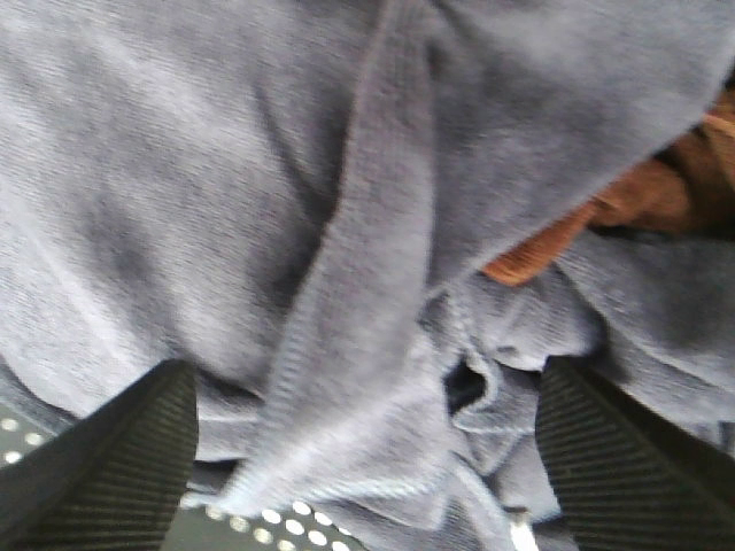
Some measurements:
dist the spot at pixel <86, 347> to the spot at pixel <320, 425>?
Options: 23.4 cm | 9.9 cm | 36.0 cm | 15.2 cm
9.9 cm
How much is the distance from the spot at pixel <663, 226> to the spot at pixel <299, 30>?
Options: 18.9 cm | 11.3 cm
11.3 cm
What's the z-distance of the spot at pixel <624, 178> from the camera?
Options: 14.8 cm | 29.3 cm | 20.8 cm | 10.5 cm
14.8 cm
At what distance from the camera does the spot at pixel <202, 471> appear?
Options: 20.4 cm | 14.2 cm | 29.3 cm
20.4 cm
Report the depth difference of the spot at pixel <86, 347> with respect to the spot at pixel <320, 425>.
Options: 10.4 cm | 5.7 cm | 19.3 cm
5.7 cm
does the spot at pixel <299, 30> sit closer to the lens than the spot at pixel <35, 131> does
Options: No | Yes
Yes
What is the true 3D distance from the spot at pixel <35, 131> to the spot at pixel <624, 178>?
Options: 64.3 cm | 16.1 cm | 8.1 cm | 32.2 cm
16.1 cm
